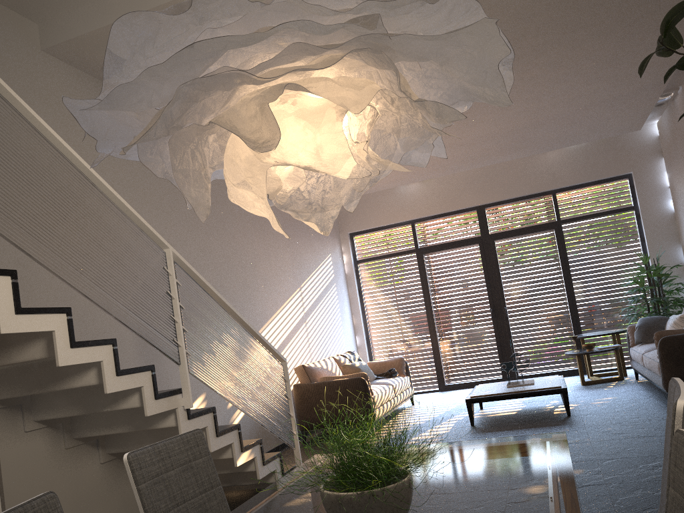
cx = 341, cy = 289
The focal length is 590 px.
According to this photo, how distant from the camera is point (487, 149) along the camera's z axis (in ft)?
27.1

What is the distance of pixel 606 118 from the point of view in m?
7.69

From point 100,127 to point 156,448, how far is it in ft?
3.79

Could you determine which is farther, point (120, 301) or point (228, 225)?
point (228, 225)

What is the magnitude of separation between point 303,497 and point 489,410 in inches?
226

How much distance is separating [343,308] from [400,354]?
131 cm

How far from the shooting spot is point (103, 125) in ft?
4.73

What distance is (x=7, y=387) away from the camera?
10.9 ft

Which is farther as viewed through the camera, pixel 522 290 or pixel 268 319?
pixel 522 290

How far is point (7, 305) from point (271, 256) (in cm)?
493

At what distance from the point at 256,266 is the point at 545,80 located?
3724 millimetres

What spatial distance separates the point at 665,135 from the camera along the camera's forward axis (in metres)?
8.41

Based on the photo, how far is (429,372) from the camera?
994 centimetres

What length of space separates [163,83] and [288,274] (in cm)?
663

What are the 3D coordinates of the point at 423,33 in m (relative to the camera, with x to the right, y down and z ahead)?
(0.18, -0.58, 1.35)

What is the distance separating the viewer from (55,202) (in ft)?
9.34

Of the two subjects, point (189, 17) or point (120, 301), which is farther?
point (120, 301)

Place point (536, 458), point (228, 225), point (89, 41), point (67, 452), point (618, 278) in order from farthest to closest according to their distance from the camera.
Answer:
point (618, 278) > point (228, 225) > point (89, 41) > point (67, 452) > point (536, 458)

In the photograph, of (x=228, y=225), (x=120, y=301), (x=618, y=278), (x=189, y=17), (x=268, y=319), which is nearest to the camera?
(x=189, y=17)

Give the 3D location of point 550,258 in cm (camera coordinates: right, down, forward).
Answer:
(330, -49, 937)

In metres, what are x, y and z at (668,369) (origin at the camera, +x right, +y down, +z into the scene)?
(3.13, 0.77, 5.67)

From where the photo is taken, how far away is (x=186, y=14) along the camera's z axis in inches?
46.2

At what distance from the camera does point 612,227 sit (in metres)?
9.09
